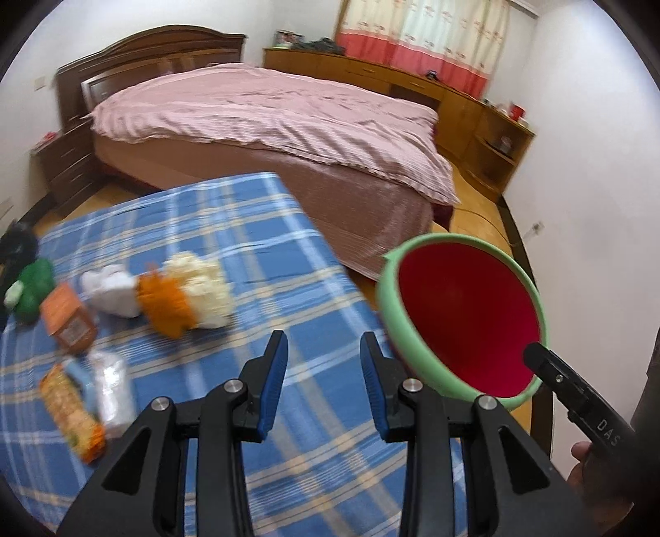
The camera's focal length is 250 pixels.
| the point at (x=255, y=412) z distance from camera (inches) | 2.7 |
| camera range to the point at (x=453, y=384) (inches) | 6.8 |
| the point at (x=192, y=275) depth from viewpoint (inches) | 7.3 |
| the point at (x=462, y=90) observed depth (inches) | 82.3 |
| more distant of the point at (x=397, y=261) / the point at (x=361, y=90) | point at (x=361, y=90) |
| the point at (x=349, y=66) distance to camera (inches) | 86.0 |
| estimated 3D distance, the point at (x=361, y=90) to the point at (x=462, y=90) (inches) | 61.5 |
